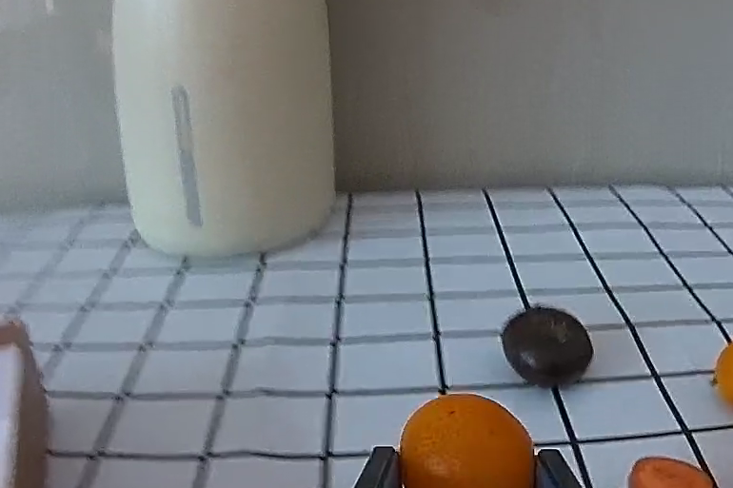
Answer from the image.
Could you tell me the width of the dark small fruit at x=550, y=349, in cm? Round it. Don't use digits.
Four centimetres
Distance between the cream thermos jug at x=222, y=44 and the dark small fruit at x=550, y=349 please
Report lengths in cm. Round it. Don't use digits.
Twenty-three centimetres
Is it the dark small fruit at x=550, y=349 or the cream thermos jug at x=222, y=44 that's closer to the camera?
The dark small fruit
